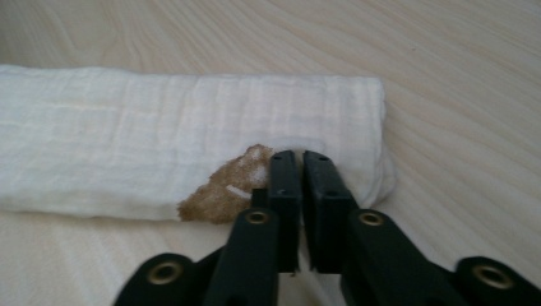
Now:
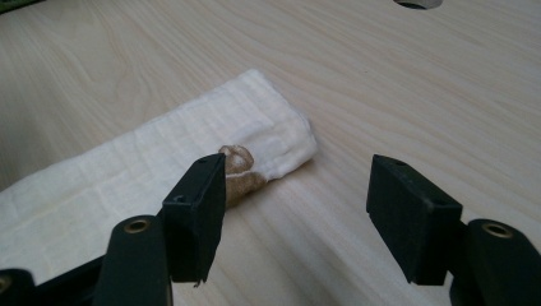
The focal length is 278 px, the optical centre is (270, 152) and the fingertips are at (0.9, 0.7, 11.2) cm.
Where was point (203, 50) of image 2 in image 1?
[210, 15]
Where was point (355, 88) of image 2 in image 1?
[398, 70]
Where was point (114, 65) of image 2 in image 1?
[102, 30]
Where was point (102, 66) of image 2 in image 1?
[89, 31]
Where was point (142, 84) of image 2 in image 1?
[133, 55]
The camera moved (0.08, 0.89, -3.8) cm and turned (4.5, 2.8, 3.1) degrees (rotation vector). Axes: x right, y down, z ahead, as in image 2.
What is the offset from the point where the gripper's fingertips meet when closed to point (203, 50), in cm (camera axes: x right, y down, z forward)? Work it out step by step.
Match in image 1: (210, 15)
Lens distortion: small
Without the rotation = (210, 15) rotated by (-4.5, -2.8, -3.1) degrees = (191, 43)
Shift in x = 191 − 203 = -12 px
Pixels from centre = 191 − 270 = -79 px
Depth = (focal length × move right − pixels from centre × move ahead) / shift = (278 × 0.08 − (-79) × (-3.8)) / (-12) = (22.24 − 300.2) / (-12) = -277.96 / (-12) = 23.2 cm
Right of the camera = (x − centre x) × depth / focal length = (203 − 270) × 23.2 / 278 = -5.6 cm
Down from the camera = (y − centre y) × depth / focal length = (50 − 152) × 23.2 / 278 = -8.5 cm
Offset = (right, down, depth) − fingertips = (-5.6, -8.5, 23.2) − (0.9, 0.7, 11.2) = (-6.5, -9.2, 12.0) cm
Between the fingers? no
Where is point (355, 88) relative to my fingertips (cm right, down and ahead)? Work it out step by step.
Match in image 1: (398, 70)
Lens distortion: small
Without the rotation = (398, 70) rotated by (-4.5, -2.8, -3.1) degrees = (376, 89)
Shift in x = 376 − 355 = 21 px
Pixels from centre = 376 − 270 = 106 px
Depth = (focal length × move right − pixels from centre × move ahead) / shift = (278 × 0.08 − 106 × (-3.8)) / 21 = (22.24 − (-402.8)) / 21 = 425.04 / 21 = 20.2 cm
Right of the camera = (x − centre x) × depth / focal length = (355 − 270) × 20.2 / 278 = 6.2 cm
Down from the camera = (y − centre y) × depth / focal length = (88 − 152) × 20.2 / 278 = -4.7 cm
Offset = (right, down, depth) − fingertips = (6.2, -4.7, 20.2) − (0.9, 0.7, 11.2) = (5.3, -5.4, 9.0) cm
Between the fingers? no
